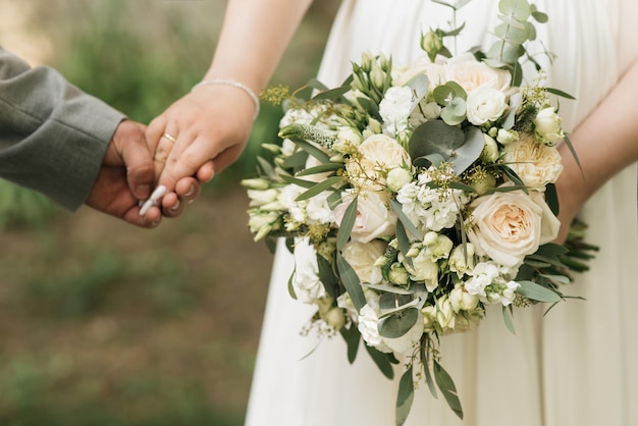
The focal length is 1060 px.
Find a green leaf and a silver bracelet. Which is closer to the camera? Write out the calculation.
Green leaf: pixel (446, 144), depth ≈ 91.8 cm
Silver bracelet: pixel (234, 86), depth ≈ 112.8 cm
Depths: 91.8 < 112.8
Answer: green leaf
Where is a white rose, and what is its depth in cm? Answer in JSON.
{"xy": [511, 225], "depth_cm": 90.4}
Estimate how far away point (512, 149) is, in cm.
91.6
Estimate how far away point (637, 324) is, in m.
1.071
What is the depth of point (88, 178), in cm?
114.3
